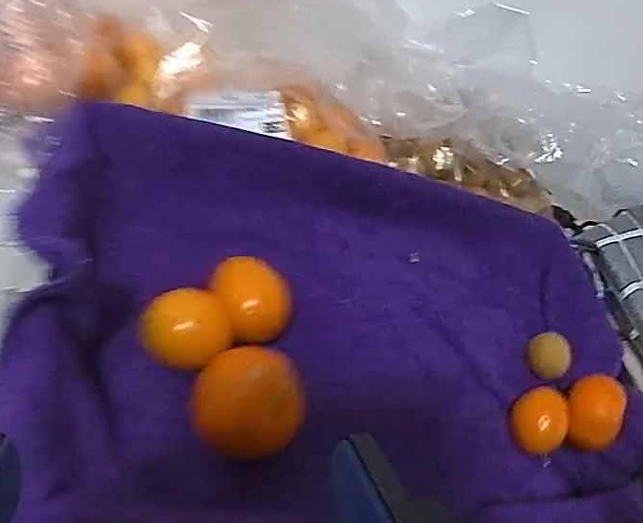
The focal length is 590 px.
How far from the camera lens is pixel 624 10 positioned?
1.485 feet

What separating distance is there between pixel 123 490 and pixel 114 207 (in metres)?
0.139

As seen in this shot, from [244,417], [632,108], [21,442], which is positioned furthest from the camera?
[632,108]

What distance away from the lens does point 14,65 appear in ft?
0.853

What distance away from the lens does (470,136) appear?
15.84 inches

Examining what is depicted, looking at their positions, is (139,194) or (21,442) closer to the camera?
(21,442)

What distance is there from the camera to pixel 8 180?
10.18 inches

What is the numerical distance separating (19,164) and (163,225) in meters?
0.077

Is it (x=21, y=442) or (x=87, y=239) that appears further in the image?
(x=87, y=239)

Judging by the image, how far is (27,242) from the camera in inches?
7.62

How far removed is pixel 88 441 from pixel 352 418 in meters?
0.117

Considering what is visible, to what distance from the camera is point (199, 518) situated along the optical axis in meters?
0.159

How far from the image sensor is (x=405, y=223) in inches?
14.09

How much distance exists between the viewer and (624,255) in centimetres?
42.7

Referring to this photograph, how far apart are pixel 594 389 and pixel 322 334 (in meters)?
0.156

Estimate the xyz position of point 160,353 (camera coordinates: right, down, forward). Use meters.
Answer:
(-0.061, 0.035, 0.215)

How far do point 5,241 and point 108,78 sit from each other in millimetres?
129

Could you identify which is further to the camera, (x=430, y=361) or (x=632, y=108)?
(x=632, y=108)

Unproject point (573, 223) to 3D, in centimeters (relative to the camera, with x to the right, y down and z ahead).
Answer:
(22.5, -3.5, 48.6)

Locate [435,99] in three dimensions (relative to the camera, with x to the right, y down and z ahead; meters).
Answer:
(0.082, -0.110, 0.392)

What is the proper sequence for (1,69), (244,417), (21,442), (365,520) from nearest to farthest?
(365,520), (21,442), (244,417), (1,69)

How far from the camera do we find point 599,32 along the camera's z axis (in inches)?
18.33
